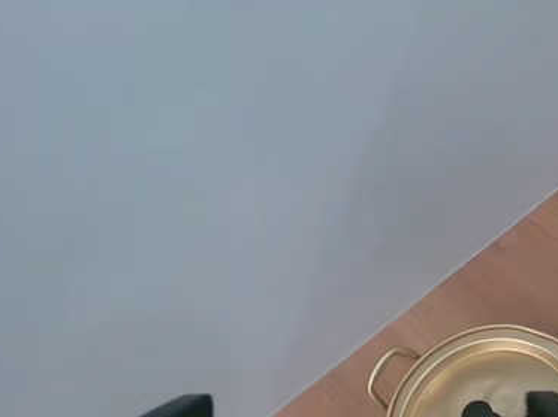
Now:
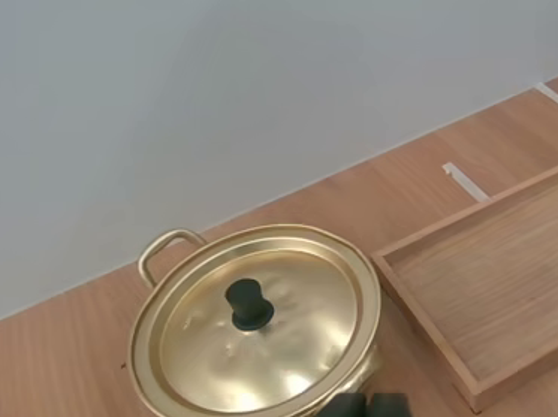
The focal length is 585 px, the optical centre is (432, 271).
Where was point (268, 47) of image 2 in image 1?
[427, 151]
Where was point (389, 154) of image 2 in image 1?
[548, 204]
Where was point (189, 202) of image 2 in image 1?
[379, 300]
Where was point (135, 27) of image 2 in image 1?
[316, 177]
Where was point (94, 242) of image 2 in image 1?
[309, 355]
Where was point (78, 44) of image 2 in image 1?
[275, 207]
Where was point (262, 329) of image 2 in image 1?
out of view
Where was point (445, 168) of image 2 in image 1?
out of view
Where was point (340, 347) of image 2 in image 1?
out of view
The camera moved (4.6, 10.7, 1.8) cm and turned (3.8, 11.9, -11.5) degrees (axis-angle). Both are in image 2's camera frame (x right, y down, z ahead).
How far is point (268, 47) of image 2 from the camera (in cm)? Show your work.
Same point in image 1: (427, 151)
Lens distortion: small
Corrected for the turn = (427, 151) rotated by (-3.8, -11.9, 11.5) degrees = (326, 178)
Parallax in y = 178 - 47 = 131 px
Pixels from centre = 178 - 271 = -93 px
Depth = (focal length * move down - pixels from centre * move ahead) / parallax = (585 * 10.7 - (-93) * 1.8) / 131 = (6259.5 - (-167.4)) / 131 = 6426.9 / 131 = 49.1 cm
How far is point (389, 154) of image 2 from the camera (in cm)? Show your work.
Same point in image 1: (548, 204)
Lens distortion: small
Corrected for the turn = (548, 204) rotated by (-3.8, -11.9, 11.5) degrees = (432, 256)
Parallax in y = 256 - 154 = 102 px
Pixels from centre = 256 - 271 = -15 px
Depth = (focal length * move down - pixels from centre * move ahead) / parallax = (585 * 10.7 - (-15) * 1.8) / 102 = (6259.5 - (-27)) / 102 = 6286.5 / 102 = 61.6 cm
